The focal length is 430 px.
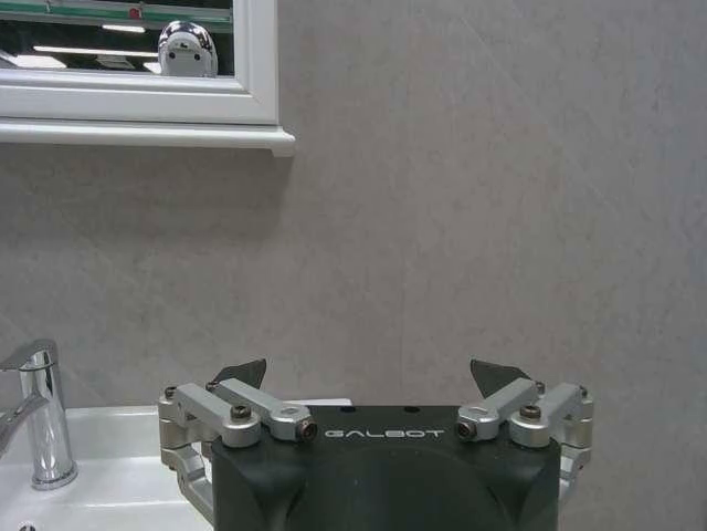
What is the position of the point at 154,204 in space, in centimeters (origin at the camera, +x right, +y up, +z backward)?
(-26.7, 8.8, -59.2)

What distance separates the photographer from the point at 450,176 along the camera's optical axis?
0.637m

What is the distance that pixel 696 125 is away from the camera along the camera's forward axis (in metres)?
0.671

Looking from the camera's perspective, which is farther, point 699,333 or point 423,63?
point 699,333

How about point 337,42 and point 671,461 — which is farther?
point 671,461

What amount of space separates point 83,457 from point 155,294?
25.1 centimetres

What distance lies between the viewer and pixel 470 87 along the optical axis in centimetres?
62.2

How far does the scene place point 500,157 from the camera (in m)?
0.642

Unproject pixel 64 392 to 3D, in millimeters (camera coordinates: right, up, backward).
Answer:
(-407, -180, -613)

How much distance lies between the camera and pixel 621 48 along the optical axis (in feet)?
2.097

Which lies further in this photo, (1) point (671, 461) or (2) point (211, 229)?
(1) point (671, 461)

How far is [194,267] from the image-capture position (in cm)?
61.1

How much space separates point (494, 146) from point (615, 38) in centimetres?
24.6

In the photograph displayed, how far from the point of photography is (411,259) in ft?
2.128

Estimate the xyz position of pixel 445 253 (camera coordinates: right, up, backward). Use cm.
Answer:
(15.1, 2.1, -65.4)

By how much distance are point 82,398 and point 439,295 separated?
1.801ft

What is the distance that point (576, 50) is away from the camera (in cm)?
63.2

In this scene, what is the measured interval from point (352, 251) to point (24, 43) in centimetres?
46.7

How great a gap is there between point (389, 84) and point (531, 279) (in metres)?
0.370

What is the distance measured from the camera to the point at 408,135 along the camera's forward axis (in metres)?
0.621

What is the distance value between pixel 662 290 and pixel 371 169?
20.82 inches
